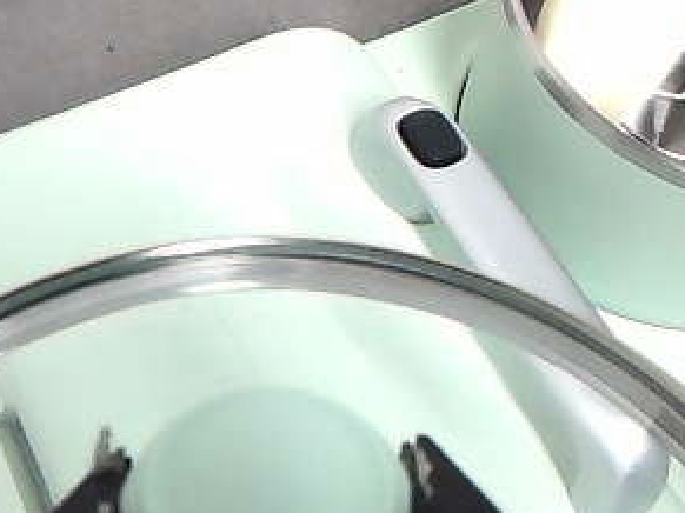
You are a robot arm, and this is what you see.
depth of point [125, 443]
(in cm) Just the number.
30.7
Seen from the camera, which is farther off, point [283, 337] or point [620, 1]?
point [620, 1]
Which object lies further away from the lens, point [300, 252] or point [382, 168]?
point [382, 168]
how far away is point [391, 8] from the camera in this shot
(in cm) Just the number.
51.5
